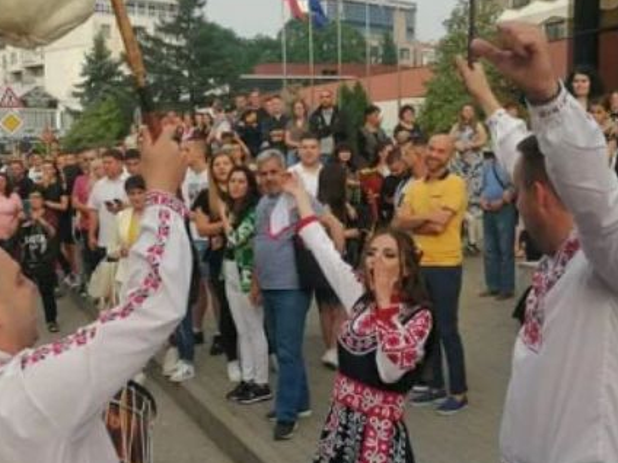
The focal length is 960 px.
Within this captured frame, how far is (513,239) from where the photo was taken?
11.0 meters

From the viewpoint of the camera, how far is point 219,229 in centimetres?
855

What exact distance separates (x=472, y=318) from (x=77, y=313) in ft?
17.8

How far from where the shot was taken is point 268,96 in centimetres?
1771

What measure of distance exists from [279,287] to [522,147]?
4.33m

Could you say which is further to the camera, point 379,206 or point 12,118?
point 12,118

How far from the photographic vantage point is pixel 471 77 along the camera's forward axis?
274cm

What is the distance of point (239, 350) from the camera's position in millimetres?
7734

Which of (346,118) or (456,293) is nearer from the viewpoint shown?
(456,293)

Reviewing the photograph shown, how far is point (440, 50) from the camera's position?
43.1 m

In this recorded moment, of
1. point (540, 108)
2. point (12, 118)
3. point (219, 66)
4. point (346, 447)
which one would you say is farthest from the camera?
point (219, 66)

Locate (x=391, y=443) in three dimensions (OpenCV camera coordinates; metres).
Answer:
(0.33, 0.86, 3.89)

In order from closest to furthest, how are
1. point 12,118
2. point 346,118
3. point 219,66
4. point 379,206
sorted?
1. point 379,206
2. point 346,118
3. point 12,118
4. point 219,66

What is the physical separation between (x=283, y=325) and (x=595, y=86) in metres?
4.97

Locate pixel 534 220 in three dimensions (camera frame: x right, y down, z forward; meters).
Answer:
(0.62, -0.03, 2.68)

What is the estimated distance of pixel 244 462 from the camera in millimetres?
6443

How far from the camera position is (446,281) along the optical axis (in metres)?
7.01

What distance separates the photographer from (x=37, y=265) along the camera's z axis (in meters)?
11.0

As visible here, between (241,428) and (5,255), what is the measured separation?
469cm

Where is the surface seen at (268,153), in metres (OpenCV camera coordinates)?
(-0.29, -0.57, 6.96)

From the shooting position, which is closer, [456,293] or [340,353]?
[340,353]

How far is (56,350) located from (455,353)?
5.18 m

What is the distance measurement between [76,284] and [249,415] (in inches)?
304
